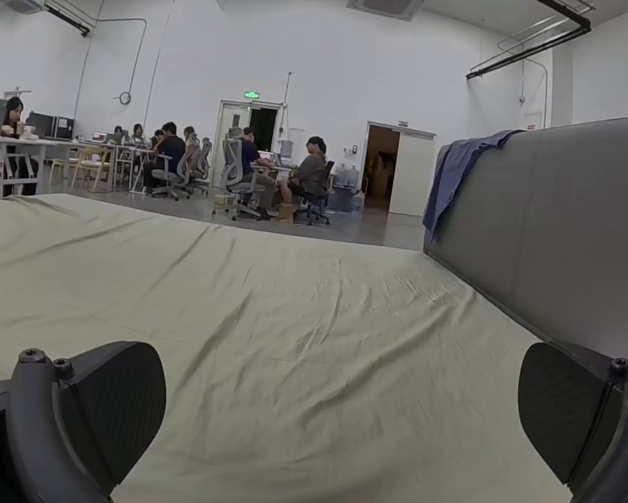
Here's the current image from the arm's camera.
[request] Can you estimate how far the surface at (421, 282) is from the surface at (235, 453), in cm? Format: JSON
[reply] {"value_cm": 79.7}
[request] Can you estimate how far the surface at (439, 62) is from the surface at (558, 71), in cm? Format: JSON
[reply] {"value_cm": 312.7}
[request] Can you estimate how far the surface at (271, 410) is from the surface at (132, 7), in cm? Format: JSON
[reply] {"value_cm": 976.7}
[request] Give me the range from the camera to the surface at (439, 62). Report lengths in cm. Format: JSON
[reply] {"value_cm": 638.2}
[request] Does the surface at (271, 410) lie farther from the camera than the surface at (421, 282)? Format: JSON
[reply] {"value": false}
